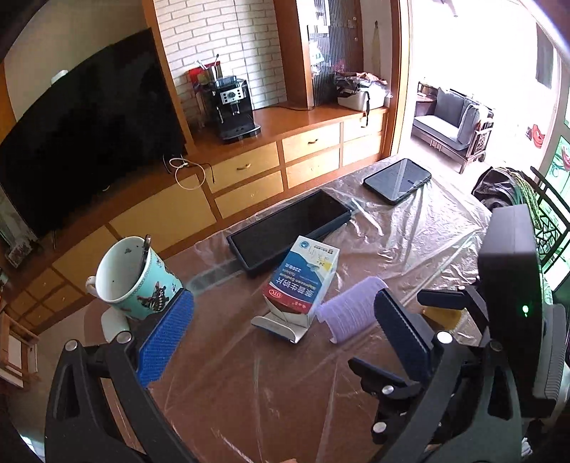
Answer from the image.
Q: Can you tell how far the surface at column 437, row 87 is from the camera?
[1] 123.3 cm [2] 270.0 cm [3] 399.4 cm [4] 182.4 cm
A: [4] 182.4 cm
Q: Can you tell how far the surface at column 381, row 366 is from the camera?
[1] 36.9 cm [2] 17.0 cm
A: [2] 17.0 cm
Q: Can you tell how far the surface at column 307, row 73 is from the camera?
[1] 255.3 cm [2] 120.9 cm
A: [2] 120.9 cm
Q: Can you tell how far the surface at column 439, row 283 is from the camera?
[1] 21.4 cm [2] 70.3 cm [3] 11.8 cm [4] 38.8 cm
A: [1] 21.4 cm
Q: Can you tell how far the surface at column 182, row 230 is from the camera?
[1] 214.7 cm [2] 117.7 cm
A: [2] 117.7 cm
Q: Can you tell how far the surface at column 387, row 117 is from the camera?
[1] 142.3 cm [2] 16.0 cm [3] 33.1 cm [4] 68.7 cm
A: [1] 142.3 cm
Q: Depth reading at the surface at column 124, row 236?
[1] 178.1 cm [2] 97.4 cm [3] 325.9 cm [4] 596.1 cm
A: [2] 97.4 cm
